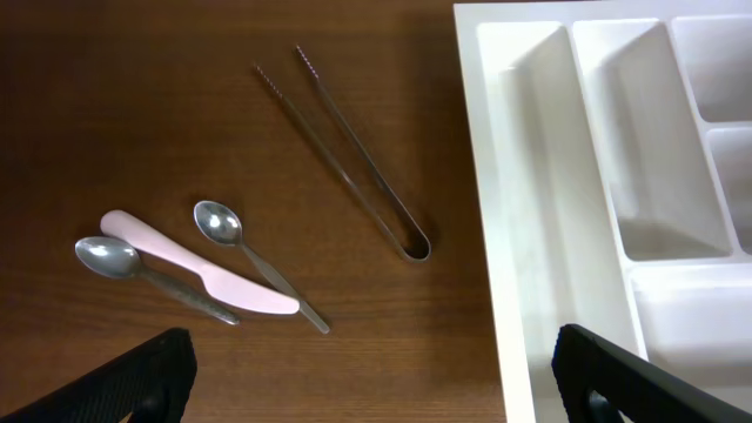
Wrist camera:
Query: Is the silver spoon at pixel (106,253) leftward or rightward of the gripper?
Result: Left.
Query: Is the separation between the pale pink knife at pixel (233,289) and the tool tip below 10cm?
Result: No.
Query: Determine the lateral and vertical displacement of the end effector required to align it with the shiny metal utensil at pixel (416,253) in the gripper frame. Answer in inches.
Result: 1.2in to the right / 3.6in down.
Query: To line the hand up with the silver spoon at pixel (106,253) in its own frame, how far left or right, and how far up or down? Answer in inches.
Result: 8.0in to the left / 3.1in down.
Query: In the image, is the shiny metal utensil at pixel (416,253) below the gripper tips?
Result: No.
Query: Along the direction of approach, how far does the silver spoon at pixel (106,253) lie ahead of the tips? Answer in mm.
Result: 169mm.
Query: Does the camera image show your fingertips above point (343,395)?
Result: Yes.
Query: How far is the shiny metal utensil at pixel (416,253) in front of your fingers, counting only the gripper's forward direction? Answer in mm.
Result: 188mm.
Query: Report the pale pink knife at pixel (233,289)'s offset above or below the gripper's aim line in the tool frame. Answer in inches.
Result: 4.3in down.
